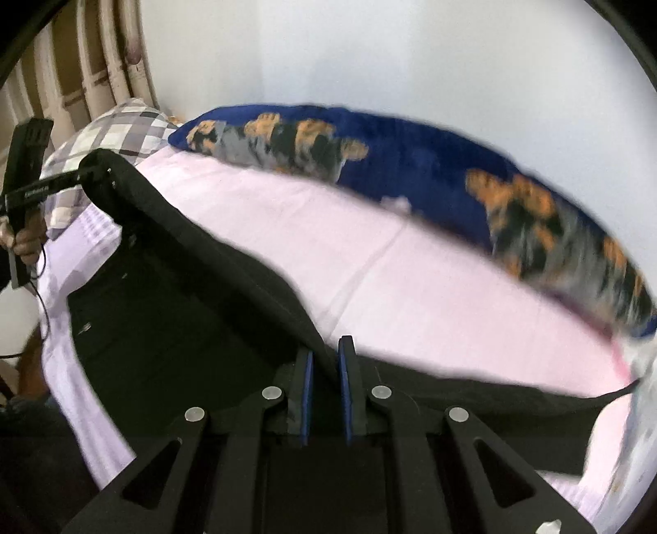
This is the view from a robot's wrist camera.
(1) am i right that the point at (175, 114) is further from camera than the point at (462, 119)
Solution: yes
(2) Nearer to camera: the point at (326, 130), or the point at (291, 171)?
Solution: the point at (326, 130)
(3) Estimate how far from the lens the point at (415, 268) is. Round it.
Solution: approximately 0.30 meters
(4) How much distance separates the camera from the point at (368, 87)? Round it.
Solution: approximately 0.35 meters
